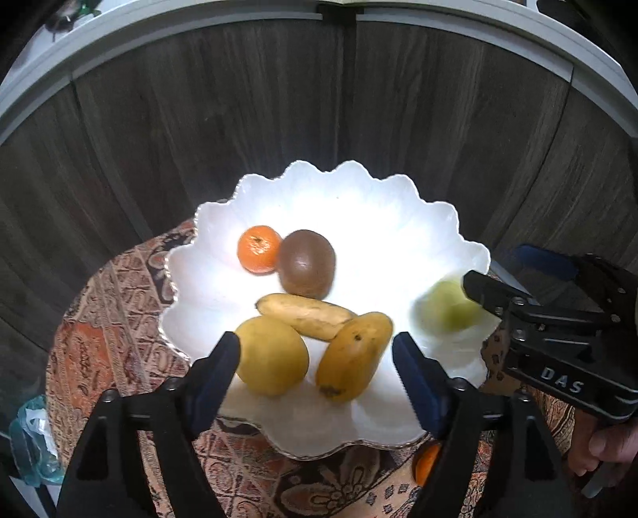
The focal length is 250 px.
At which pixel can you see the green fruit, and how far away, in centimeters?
(448,305), 15.9 centimeters

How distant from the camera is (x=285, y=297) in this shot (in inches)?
7.86

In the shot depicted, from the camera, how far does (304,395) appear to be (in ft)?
0.55

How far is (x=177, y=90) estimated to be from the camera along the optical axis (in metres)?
0.23

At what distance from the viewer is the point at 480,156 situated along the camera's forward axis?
258 mm

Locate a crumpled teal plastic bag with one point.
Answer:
(29, 442)

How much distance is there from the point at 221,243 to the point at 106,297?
18.5cm

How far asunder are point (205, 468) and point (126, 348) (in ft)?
0.48

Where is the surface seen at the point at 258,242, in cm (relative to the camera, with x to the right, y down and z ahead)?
(-5.4, -2.6, 22.3)

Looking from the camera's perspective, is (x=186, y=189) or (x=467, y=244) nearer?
(x=467, y=244)

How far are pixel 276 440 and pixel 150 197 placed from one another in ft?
1.24

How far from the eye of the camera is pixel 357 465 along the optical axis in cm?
14.7

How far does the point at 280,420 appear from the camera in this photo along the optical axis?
13.3 cm

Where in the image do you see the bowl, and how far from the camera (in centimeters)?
(359, 191), 26.7 centimeters

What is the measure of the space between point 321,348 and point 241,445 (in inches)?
4.28

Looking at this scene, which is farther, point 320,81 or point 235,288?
point 320,81

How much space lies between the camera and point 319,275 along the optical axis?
200 millimetres

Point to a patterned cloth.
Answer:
(119,302)

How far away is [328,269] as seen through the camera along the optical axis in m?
0.21

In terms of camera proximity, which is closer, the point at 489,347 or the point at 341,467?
the point at 341,467

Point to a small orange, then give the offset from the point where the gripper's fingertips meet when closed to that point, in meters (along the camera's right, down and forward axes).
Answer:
[426,462], offset (0.082, 0.109, -0.003)

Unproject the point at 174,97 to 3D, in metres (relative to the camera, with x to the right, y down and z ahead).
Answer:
(-0.196, -0.239, 0.235)
